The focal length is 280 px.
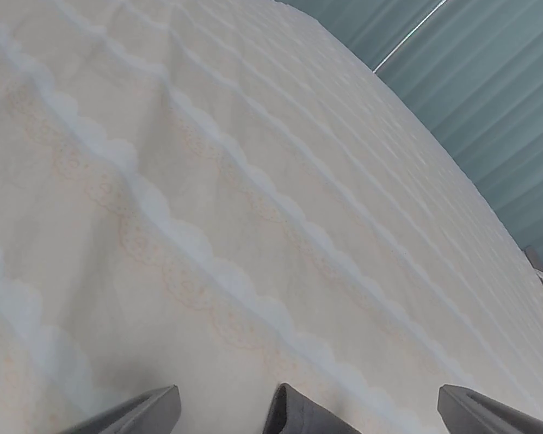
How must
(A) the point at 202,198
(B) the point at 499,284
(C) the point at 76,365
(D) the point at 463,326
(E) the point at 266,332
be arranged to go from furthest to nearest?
(B) the point at 499,284 > (D) the point at 463,326 > (A) the point at 202,198 > (E) the point at 266,332 > (C) the point at 76,365

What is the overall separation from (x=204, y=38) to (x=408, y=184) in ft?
1.080

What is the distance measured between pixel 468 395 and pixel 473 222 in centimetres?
63.8

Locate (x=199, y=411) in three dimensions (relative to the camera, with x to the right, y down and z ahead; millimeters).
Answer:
(-30, 73, 92)

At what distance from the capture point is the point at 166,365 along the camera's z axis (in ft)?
0.319

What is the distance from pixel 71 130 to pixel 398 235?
279 millimetres

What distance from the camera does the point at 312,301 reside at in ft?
0.513

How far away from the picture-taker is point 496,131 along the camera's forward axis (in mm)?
1114

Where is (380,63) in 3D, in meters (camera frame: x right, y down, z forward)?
(0.506, -0.766, 1.244)

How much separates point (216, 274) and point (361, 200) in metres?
0.177

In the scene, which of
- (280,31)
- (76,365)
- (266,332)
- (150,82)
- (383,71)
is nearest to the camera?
(76,365)

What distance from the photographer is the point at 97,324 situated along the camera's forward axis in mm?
92

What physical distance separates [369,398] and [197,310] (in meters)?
0.108

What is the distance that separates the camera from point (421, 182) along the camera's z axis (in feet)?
1.469

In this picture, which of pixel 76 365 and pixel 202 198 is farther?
pixel 202 198

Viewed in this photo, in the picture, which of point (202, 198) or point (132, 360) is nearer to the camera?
point (132, 360)

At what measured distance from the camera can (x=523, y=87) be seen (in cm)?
96.1

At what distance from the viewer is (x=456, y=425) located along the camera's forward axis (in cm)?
6.2

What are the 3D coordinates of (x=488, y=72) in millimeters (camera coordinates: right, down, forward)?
(972, -711, 1020)

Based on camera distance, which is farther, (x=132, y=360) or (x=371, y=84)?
(x=371, y=84)

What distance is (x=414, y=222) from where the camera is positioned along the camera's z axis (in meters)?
0.318

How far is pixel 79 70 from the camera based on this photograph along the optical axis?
0.160 metres

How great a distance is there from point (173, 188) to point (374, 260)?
6.25 inches
